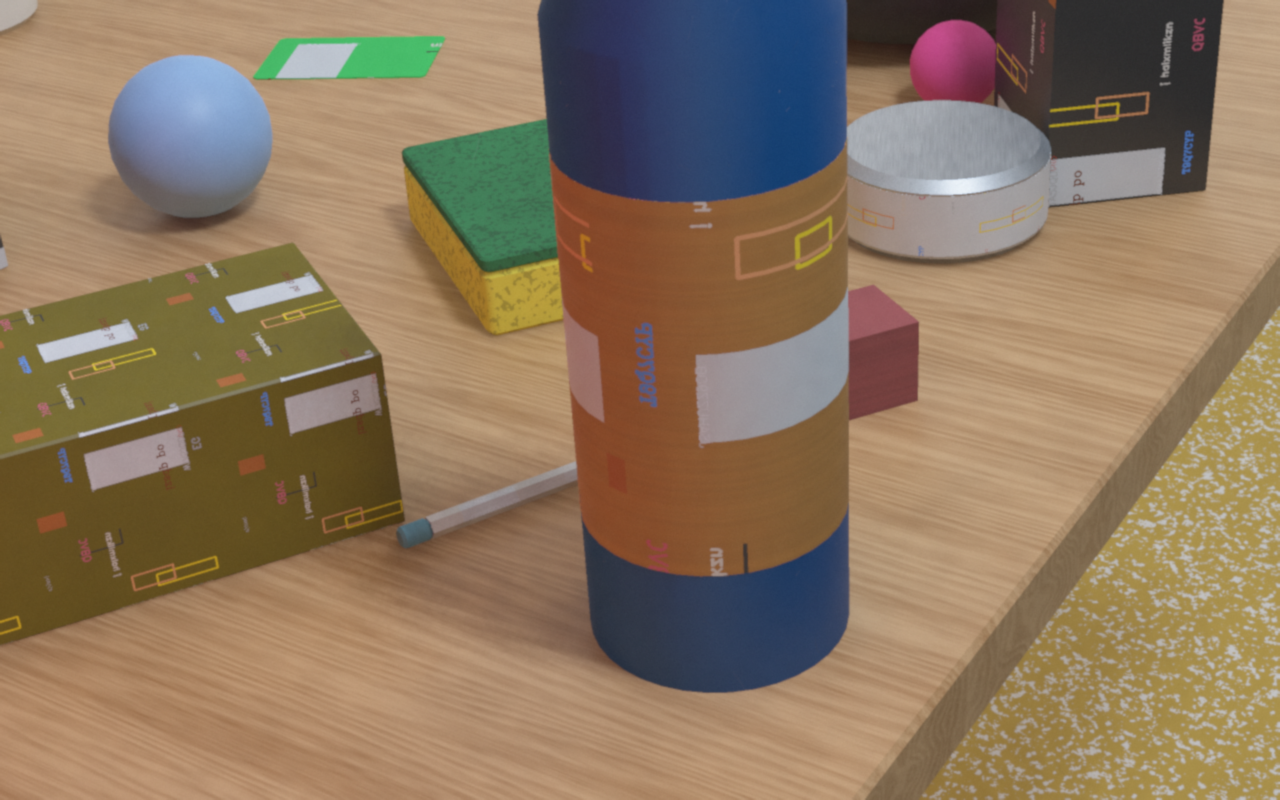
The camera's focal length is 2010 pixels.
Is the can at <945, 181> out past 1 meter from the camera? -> No
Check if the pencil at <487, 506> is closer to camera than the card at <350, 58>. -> Yes
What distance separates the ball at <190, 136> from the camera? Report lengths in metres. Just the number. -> 0.803
